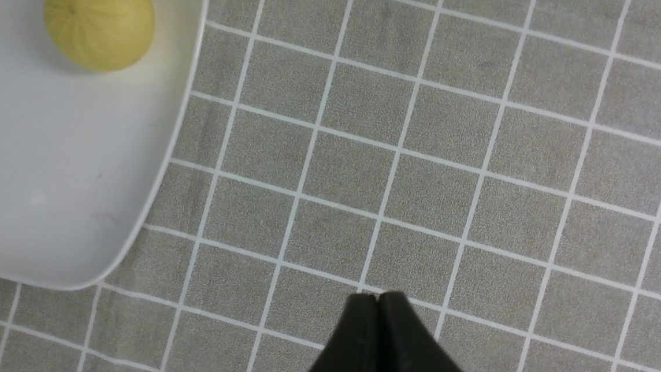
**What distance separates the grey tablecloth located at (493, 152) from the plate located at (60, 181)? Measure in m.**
They're about 0.249 m apart.

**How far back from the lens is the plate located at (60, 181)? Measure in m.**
Estimated at 0.310 m.

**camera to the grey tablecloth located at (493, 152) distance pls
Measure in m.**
Approximately 0.298 m.

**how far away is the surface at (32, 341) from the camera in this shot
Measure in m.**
About 0.324 m.

